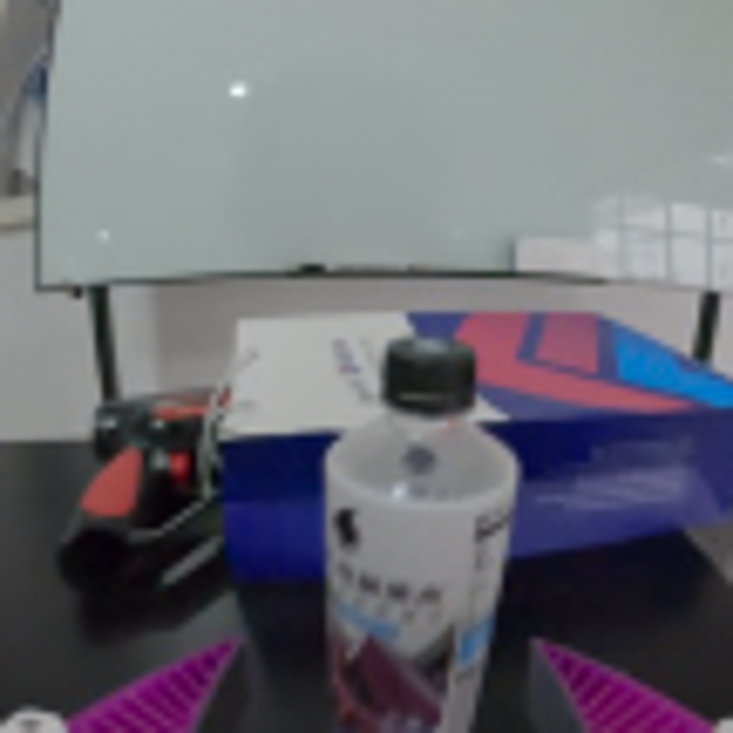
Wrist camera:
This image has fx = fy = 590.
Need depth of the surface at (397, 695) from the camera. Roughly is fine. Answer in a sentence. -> Relative to the camera, the surface at (397, 695) sits at a depth of 0.20 m.
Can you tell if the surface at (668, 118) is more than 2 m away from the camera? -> Nope
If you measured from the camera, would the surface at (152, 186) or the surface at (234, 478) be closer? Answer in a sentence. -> In this photo, of the surface at (152, 186) and the surface at (234, 478), the one closer to the camera is the surface at (234, 478).
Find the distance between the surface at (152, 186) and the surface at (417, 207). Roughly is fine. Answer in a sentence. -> Measured in 3D, the distance from the surface at (152, 186) to the surface at (417, 207) is 0.37 m.
